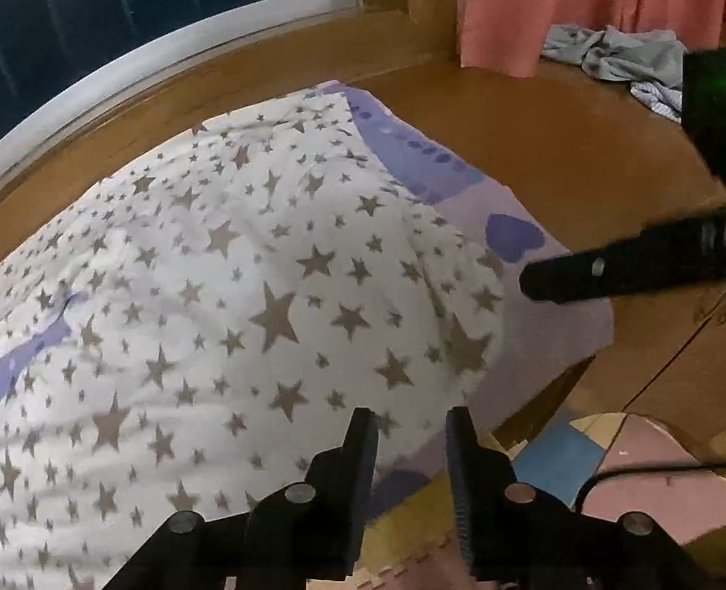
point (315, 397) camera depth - 18.7cm
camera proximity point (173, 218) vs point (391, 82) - point (173, 218)
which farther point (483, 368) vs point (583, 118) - point (583, 118)
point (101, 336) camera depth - 22.2cm
